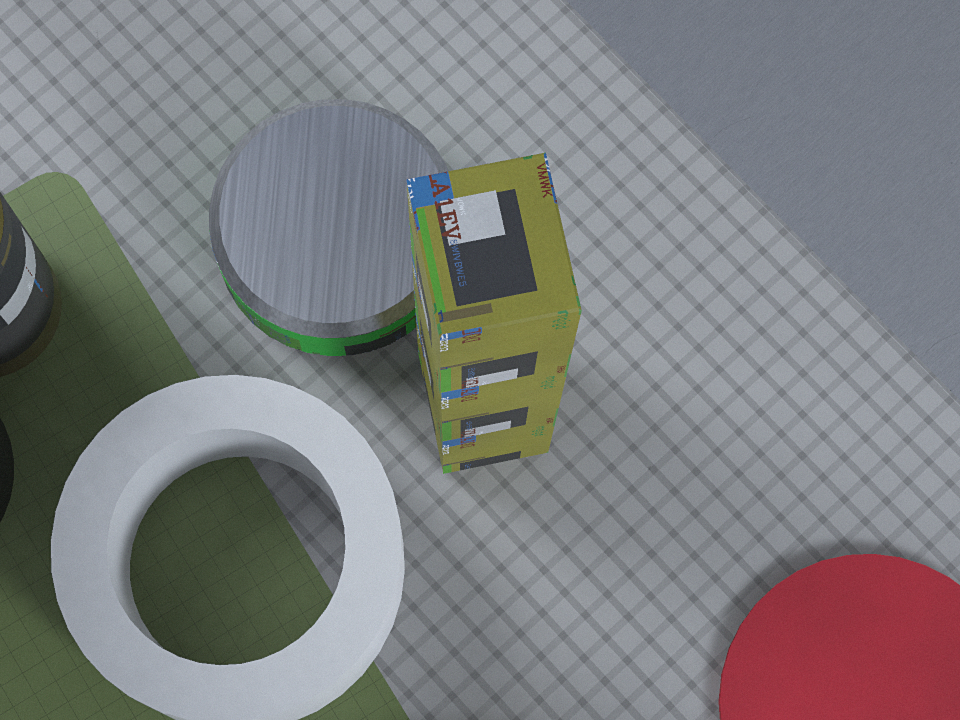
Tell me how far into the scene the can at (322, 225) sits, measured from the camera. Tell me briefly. 70.1 cm, roughly.
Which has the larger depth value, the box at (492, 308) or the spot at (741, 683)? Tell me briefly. The spot at (741, 683) is the farther one.
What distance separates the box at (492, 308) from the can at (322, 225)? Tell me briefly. roughly 18.2 cm
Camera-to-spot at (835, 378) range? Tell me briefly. I'd say 72.7 cm.
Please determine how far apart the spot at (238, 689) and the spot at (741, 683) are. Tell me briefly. roughly 17.0 cm
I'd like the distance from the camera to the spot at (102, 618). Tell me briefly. About 65.6 cm.
